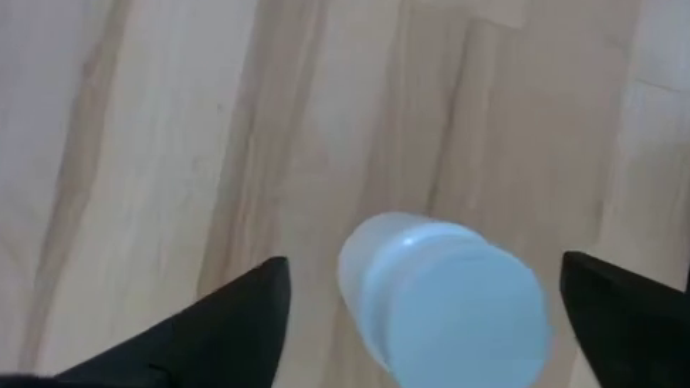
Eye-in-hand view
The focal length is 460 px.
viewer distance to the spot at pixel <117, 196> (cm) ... 16
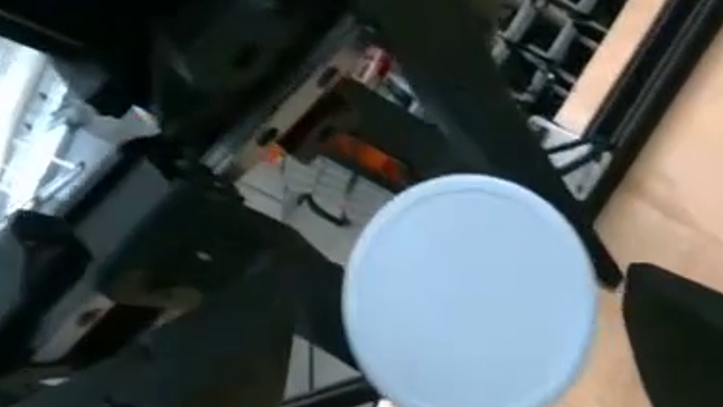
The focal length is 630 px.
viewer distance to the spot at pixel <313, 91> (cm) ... 16
